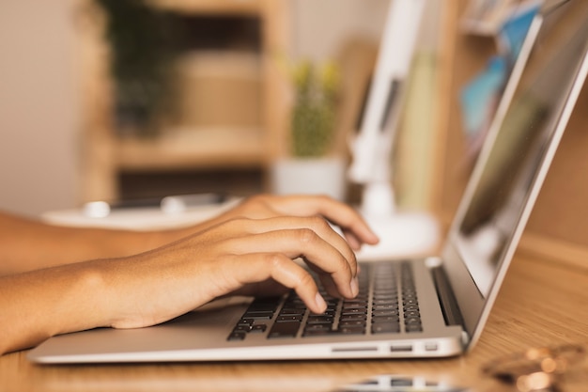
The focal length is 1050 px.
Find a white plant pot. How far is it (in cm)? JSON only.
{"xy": [309, 177], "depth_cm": 113.2}
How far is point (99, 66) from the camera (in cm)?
197.2
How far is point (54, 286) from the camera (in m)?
0.683
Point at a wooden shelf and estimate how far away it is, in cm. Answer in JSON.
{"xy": [193, 149], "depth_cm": 203.3}
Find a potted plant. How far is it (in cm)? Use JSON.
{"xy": [312, 134], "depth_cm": 119.8}
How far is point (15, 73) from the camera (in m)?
1.922
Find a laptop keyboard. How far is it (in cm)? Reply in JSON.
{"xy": [341, 315], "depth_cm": 68.4}
